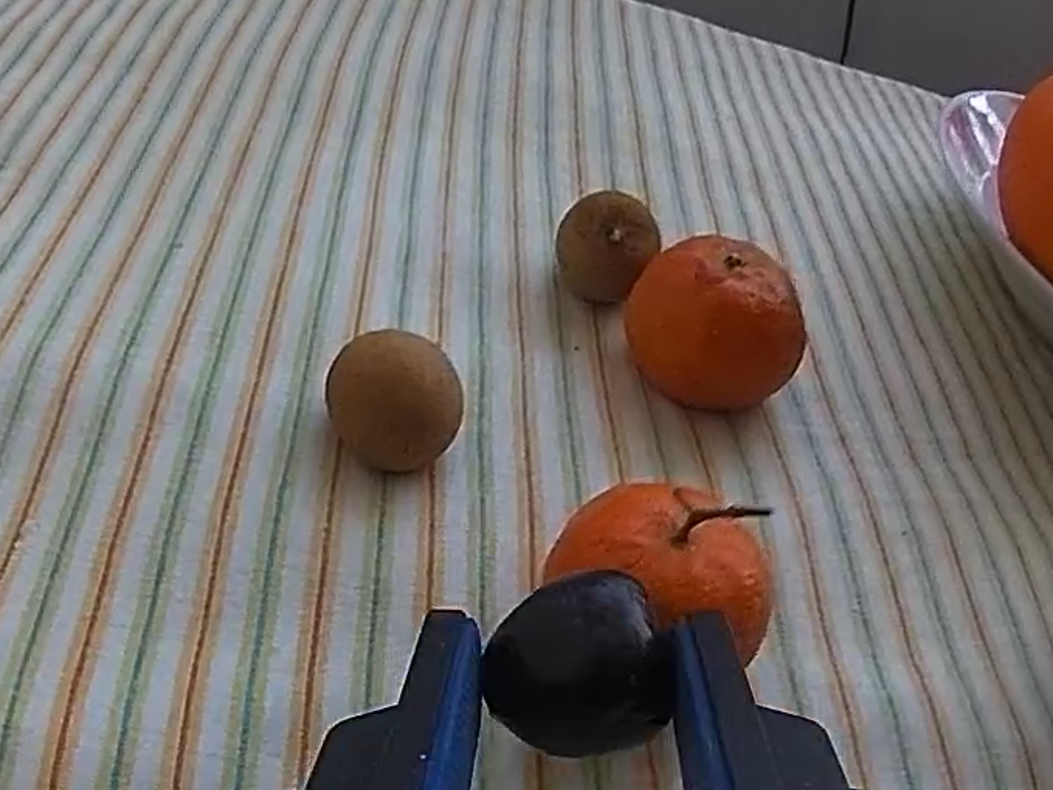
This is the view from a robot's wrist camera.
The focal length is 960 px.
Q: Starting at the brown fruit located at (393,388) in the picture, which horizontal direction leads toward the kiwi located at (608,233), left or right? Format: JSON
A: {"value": "right"}
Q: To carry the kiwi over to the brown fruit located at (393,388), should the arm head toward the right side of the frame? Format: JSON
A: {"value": "no"}
